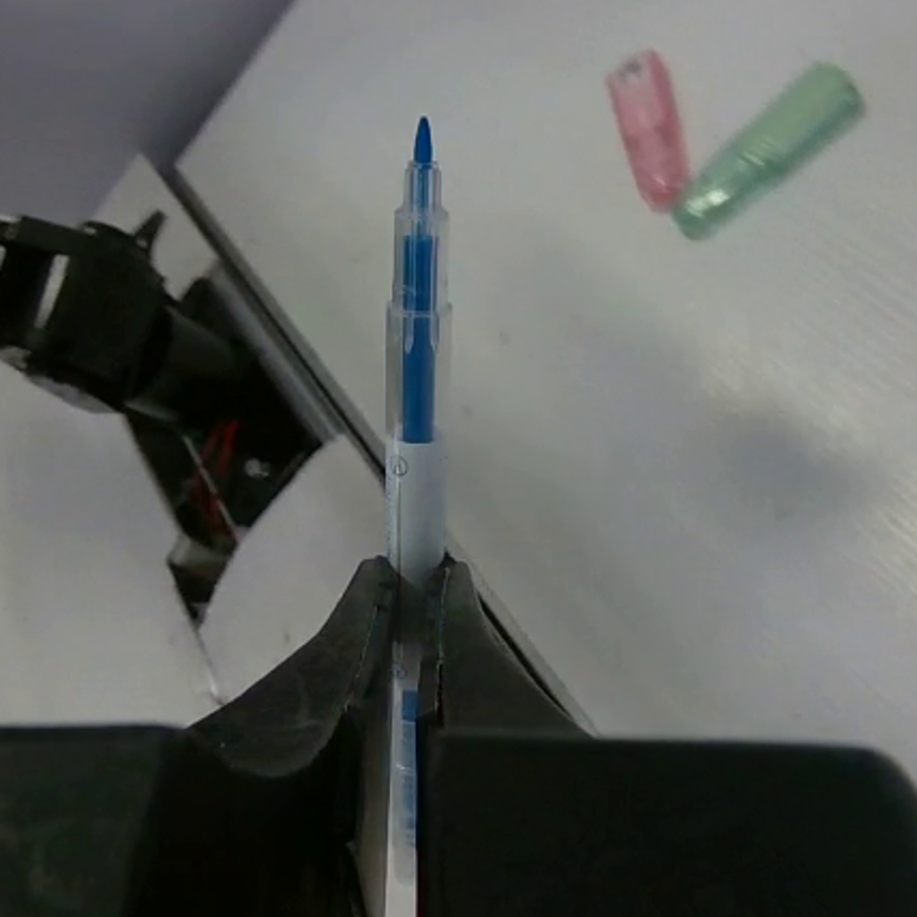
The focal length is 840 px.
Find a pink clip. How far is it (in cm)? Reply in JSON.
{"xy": [641, 91], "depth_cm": 39.1}
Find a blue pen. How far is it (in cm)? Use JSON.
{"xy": [418, 309], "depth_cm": 12.3}
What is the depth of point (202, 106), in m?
0.693
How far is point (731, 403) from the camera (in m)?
0.332
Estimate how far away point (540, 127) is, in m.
0.440
